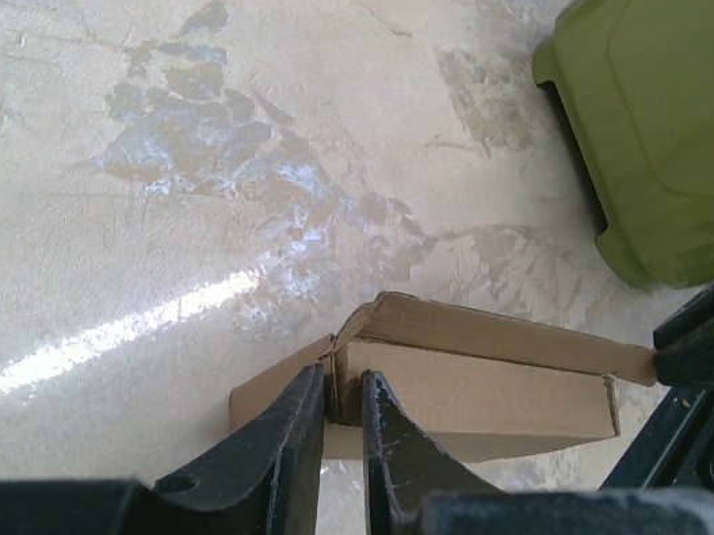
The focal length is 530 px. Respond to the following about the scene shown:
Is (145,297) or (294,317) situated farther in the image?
(294,317)

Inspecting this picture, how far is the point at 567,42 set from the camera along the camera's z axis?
38.7 centimetres

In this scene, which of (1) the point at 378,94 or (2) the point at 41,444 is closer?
(2) the point at 41,444

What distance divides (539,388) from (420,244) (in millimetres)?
130

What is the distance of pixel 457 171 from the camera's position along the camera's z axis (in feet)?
1.088

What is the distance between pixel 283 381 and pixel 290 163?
13.0 cm

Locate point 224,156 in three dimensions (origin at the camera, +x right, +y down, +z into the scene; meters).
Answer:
(-0.060, -0.050, 0.245)

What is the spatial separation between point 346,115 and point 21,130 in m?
0.155

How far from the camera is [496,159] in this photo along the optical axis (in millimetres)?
359

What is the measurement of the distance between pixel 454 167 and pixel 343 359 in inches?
8.58

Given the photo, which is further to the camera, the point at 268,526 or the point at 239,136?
the point at 239,136

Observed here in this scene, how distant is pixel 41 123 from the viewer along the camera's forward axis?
0.206m

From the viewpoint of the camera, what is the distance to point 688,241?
339mm

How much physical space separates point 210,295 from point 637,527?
0.204 metres

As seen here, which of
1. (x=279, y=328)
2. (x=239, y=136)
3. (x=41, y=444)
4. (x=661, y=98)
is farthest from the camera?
(x=661, y=98)

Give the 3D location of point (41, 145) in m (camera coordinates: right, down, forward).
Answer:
(-0.119, -0.046, 0.203)

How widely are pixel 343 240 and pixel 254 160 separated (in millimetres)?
57

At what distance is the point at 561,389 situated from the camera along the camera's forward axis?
0.187 m

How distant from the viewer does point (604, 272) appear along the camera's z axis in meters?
0.390

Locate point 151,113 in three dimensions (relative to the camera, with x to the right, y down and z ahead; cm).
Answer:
(-8.8, -6.6, 23.2)

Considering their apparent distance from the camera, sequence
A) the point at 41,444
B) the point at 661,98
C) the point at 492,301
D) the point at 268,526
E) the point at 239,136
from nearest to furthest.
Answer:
the point at 268,526 < the point at 41,444 < the point at 239,136 < the point at 492,301 < the point at 661,98

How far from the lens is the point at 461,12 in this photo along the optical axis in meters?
0.392

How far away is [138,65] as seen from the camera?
236mm
